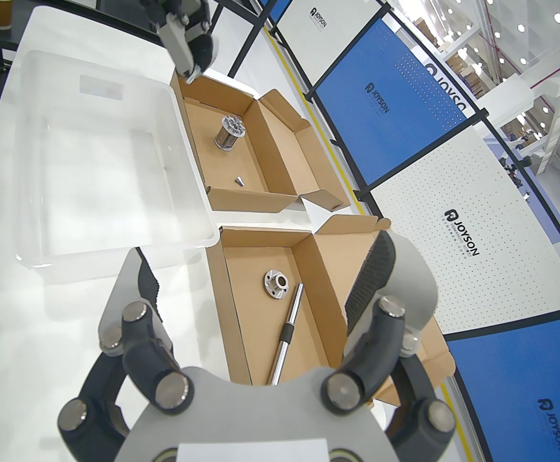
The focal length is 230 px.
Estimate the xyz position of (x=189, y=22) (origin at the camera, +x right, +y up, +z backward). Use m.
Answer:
(-0.102, 0.235, -0.232)

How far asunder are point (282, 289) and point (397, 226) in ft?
6.556

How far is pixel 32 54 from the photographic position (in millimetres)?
254

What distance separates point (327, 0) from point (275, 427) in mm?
3266

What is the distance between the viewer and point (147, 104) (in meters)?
0.370

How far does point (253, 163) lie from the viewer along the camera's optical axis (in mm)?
566

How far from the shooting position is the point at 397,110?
205.9 centimetres

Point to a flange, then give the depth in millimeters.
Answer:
(276,284), 419 millimeters

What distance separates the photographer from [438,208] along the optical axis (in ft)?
6.180

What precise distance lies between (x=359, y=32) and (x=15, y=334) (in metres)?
2.894

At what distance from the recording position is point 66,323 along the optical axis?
23.2 cm

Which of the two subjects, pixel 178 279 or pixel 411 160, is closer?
pixel 178 279

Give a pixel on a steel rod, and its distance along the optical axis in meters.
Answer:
(289, 329), 0.384 meters

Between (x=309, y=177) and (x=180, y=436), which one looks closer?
(x=180, y=436)

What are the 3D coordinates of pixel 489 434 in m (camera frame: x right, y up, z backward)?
(1.458, -1.418, -1.549)

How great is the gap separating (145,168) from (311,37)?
291.0 cm

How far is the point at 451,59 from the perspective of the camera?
11.206ft

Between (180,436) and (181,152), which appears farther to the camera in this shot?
(181,152)

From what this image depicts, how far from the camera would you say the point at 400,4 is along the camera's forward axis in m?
3.026
